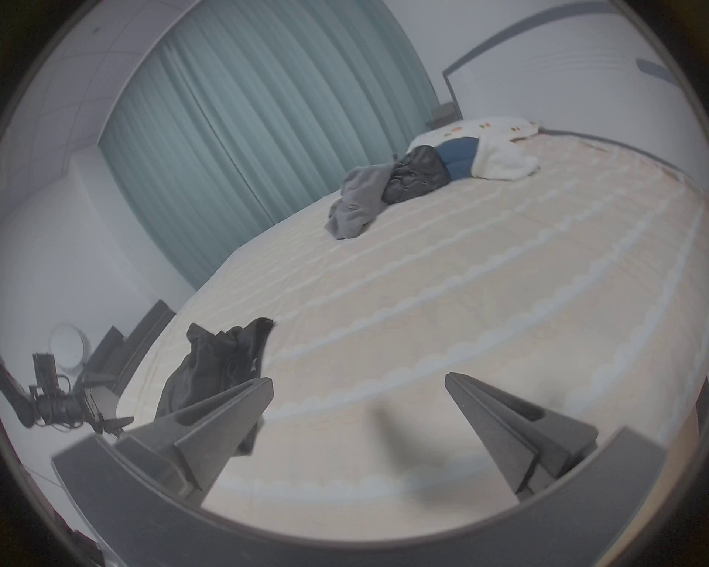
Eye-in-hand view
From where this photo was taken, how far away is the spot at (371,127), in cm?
120.1
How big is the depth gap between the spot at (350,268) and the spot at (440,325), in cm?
14.9
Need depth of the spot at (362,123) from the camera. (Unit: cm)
118.0
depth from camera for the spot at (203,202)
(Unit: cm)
149.3
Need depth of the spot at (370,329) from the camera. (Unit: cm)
19.9
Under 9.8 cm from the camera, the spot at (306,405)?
Nope
